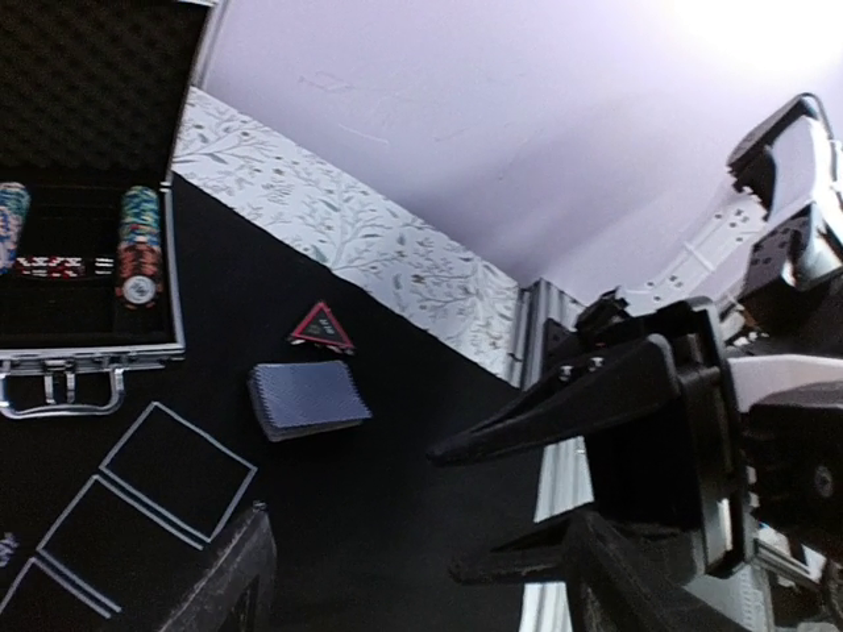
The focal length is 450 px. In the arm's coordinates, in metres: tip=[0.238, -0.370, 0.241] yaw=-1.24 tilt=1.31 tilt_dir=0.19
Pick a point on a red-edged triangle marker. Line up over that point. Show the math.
Red-edged triangle marker: at (320, 328)
Spot straight below the gripper: (253, 622)
Offset right in the image ~ 0.007 m
Offset up in the image ~ 0.270 m
Image right, in the arm's axes = (cos(yaw), sin(yaw)) = (cos(-1.24), sin(-1.24)) = (0.325, -0.946)
Image up, in the arm's axes = (-sin(yaw), cos(yaw)) = (0.946, 0.325)
Move = offset right * image right + offset up * image up = 0.007 * (0.325, -0.946) + 0.270 * (0.946, 0.325) = (0.258, 0.081) m
Goal = tip + move = (0.238, -0.370) + (0.258, 0.081) = (0.496, -0.289) m
Length of the move = sqrt(0.258**2 + 0.081**2) = 0.270 m
Lined up before the move (within 0.02 m)? 0.270 >= 0.02, so no
